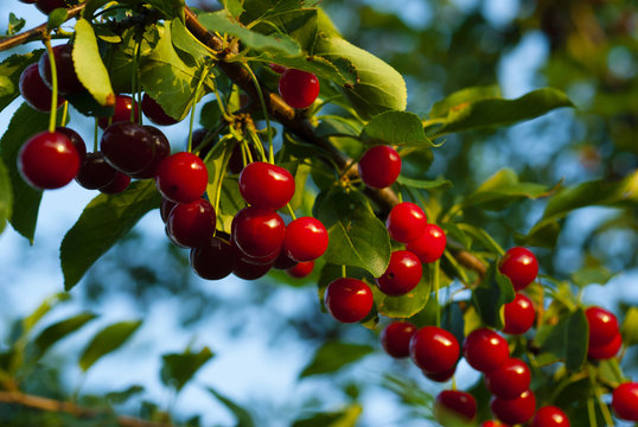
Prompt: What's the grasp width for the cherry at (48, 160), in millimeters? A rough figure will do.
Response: ~18 millimetres.

